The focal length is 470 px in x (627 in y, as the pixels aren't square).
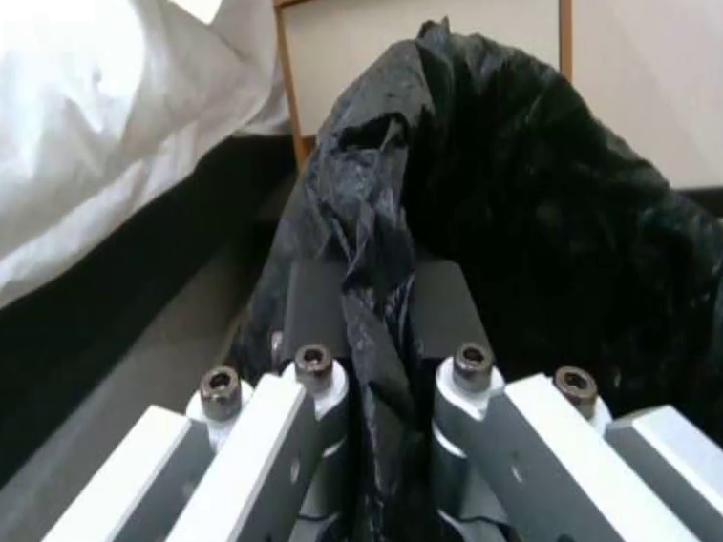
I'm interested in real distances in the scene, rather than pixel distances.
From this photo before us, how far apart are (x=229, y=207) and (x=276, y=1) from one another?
0.24 m

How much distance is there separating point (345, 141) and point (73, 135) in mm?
339

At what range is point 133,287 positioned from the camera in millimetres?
518

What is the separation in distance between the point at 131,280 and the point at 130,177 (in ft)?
0.35

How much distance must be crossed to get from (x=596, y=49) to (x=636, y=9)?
0.241ft

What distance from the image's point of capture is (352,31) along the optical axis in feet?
2.13

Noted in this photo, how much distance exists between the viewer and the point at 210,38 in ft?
1.75

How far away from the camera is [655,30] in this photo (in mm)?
837

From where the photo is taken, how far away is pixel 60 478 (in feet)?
1.40

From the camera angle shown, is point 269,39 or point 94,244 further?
point 269,39

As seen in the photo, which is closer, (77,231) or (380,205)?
(380,205)

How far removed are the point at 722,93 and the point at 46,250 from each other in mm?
1024

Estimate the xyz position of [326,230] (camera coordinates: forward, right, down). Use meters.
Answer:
(0.128, -0.010, -0.008)

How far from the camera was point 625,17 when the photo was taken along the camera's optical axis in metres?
0.84

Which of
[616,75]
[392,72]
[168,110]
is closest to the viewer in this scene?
[392,72]

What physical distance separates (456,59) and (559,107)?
5.5 cm

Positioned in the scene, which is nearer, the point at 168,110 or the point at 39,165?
the point at 39,165

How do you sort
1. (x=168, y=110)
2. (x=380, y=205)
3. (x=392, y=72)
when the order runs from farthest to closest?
(x=168, y=110), (x=392, y=72), (x=380, y=205)

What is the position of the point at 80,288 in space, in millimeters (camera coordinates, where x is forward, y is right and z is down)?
(439, -275, 13)

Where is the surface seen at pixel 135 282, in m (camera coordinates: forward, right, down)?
(0.519, -0.260, 0.011)

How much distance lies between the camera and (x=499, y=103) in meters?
0.18

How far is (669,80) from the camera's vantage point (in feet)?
2.81

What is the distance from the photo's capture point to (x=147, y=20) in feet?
1.48
